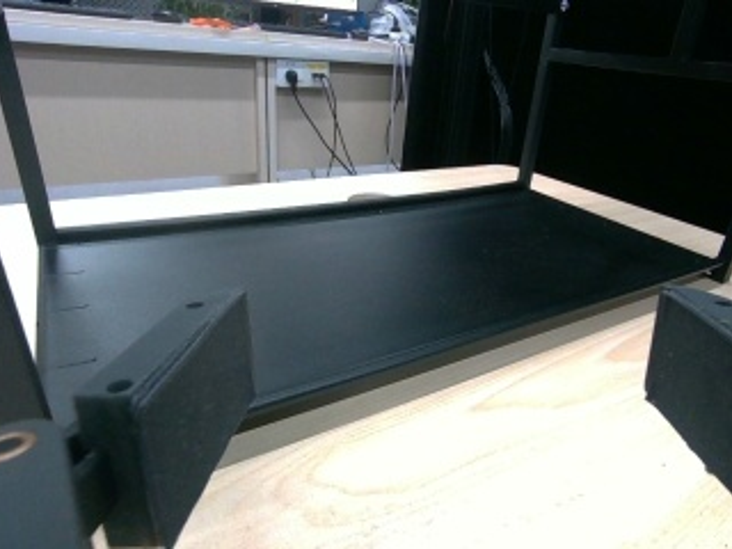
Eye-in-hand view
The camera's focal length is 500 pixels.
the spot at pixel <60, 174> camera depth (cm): 131.2
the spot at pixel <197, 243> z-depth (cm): 29.2
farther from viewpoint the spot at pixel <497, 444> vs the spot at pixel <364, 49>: spot at pixel <364, 49>
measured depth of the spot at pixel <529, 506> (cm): 14.7
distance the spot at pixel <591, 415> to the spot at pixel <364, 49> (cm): 152.1
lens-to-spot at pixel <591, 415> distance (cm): 18.6
